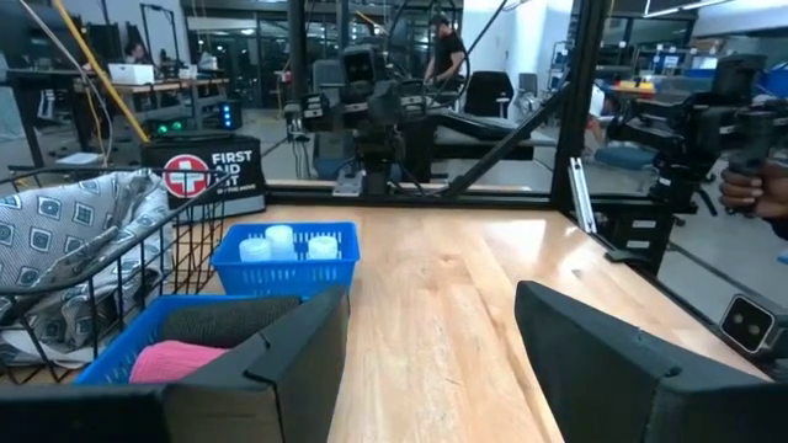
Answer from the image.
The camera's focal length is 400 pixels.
Question: Determine the left-right offset of the patterned cloth seen at (69, 223) from the fingertips. Measure in metres. Leave out the unit. Count left as positive.
Answer: +0.299

Question: Along the approach direction, how far must the gripper still advance to reach the patterned cloth seen at (69, 223)? Measure in metres. Leave out the unit.
Answer: 0.229

